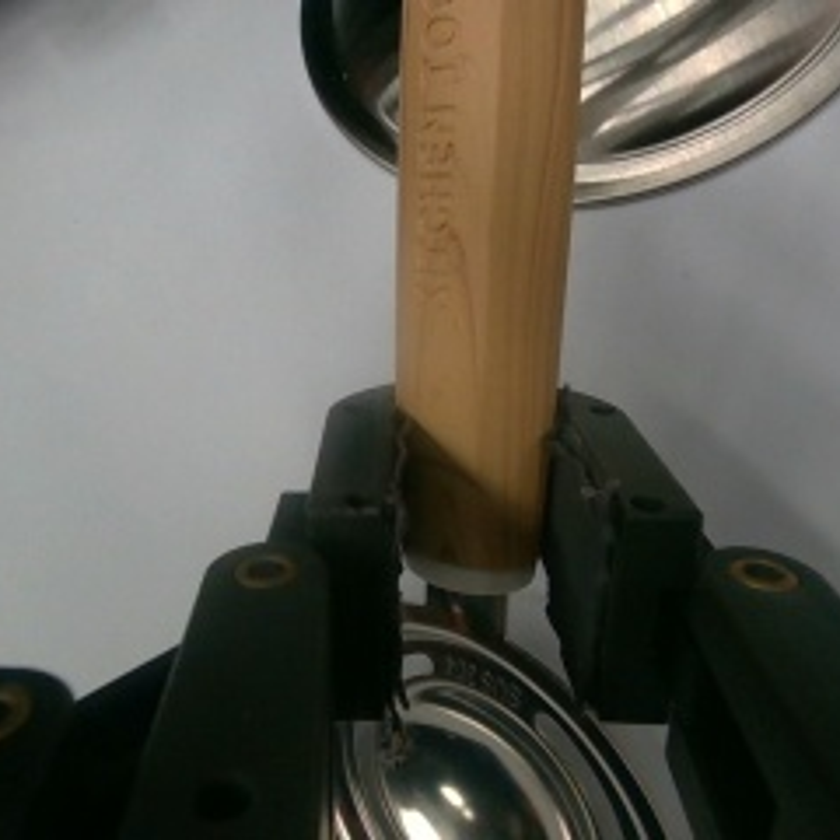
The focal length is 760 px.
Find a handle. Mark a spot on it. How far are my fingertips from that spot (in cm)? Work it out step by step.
Where the fingertips would meet: at (454, 463), depth: about 11.2 cm
Handle: at (484, 264), depth: about 8.9 cm
Forward = object depth - fingertip depth = 8.9 - 11.2 = -2.3 cm
Right of the fingertips: about 0.2 cm
Down from the fingertips: about -2.5 cm
Total distance = sqrt(forward^2 + right^2 + down^2) = sqrt((-2.3)^2 + 0.2^2 + (-2.5)^2) = 3.4 cm
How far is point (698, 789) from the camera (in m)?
0.070
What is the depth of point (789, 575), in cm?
7.2
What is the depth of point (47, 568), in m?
0.182
